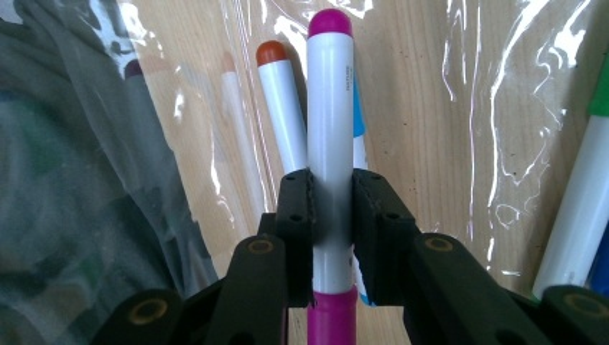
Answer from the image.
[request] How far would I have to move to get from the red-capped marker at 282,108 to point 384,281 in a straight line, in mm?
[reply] About 88 mm.
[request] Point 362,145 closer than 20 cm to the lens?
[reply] Yes
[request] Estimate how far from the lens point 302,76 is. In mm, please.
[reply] I'd estimate 146 mm.
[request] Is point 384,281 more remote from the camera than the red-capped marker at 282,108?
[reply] No
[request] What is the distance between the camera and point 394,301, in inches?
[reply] Estimated at 3.1 in.
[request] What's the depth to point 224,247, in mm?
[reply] Close to 192 mm.
